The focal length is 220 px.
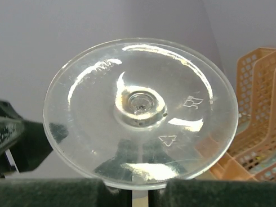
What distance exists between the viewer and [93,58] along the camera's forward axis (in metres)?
0.113

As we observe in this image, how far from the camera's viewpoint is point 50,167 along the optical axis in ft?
2.030

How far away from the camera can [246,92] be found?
700mm

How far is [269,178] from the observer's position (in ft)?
1.698

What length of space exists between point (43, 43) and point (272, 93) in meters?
0.599

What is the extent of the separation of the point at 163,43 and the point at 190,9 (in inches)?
27.68

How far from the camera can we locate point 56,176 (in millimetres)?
628

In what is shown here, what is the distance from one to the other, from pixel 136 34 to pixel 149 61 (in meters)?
0.602

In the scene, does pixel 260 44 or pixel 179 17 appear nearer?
pixel 260 44

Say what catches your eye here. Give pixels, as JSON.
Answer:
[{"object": "wine glass", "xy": [140, 113]}]

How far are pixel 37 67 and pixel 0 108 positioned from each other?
1.156 feet

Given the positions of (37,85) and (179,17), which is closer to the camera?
(37,85)

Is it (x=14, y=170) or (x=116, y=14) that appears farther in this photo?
(x=116, y=14)

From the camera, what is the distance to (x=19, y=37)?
56.6 centimetres

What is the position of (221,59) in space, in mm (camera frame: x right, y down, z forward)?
(316, -166, 834)

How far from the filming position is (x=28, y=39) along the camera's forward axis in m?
0.574

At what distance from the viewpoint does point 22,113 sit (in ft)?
1.960

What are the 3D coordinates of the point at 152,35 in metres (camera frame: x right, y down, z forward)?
(0.044, -0.212, 0.705)
